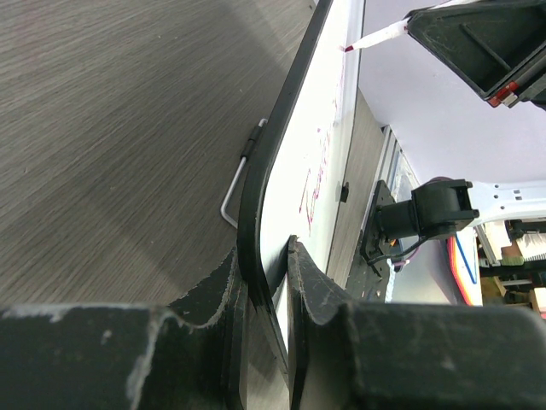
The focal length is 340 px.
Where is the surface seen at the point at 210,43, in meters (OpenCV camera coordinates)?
(-0.071, -0.183, 0.374)

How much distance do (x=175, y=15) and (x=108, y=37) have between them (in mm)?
94

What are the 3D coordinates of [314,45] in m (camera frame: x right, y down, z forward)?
(0.017, -0.069, 0.143)

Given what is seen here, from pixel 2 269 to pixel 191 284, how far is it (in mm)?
129

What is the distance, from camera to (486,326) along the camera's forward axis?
0.108 ft

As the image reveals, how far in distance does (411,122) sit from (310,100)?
2.314 feet

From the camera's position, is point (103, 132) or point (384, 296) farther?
point (384, 296)

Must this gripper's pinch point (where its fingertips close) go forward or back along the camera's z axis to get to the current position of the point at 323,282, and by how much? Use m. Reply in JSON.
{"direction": "back", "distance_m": 0.055}

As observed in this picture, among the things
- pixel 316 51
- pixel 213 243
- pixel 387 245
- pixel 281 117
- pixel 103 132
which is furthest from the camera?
pixel 387 245

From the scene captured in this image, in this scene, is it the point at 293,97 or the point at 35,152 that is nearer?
the point at 293,97

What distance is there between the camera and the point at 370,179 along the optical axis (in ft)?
2.10

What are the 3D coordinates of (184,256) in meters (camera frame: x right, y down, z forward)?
(-0.075, 0.042, 0.282)

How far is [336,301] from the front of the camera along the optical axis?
81 mm

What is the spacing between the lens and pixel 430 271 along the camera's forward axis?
77.2 centimetres

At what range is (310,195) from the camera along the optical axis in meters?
0.18

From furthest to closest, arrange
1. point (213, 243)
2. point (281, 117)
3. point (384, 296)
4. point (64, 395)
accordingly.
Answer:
point (384, 296)
point (213, 243)
point (281, 117)
point (64, 395)

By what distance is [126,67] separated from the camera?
0.28 metres

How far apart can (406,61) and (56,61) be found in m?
0.65

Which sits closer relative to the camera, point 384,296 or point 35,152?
point 35,152

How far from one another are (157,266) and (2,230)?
0.10 metres

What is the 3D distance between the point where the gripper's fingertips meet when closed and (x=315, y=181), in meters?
0.07

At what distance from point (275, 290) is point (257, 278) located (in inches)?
0.74

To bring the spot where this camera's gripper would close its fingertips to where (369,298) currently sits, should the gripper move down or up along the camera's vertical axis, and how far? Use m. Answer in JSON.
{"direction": "down", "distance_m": 0.120}

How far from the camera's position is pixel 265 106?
0.43 m

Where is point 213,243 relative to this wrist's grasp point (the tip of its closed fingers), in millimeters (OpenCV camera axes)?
(-52, 16, 161)

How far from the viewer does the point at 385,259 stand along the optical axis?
1.820 feet

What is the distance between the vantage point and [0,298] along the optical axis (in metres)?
0.18
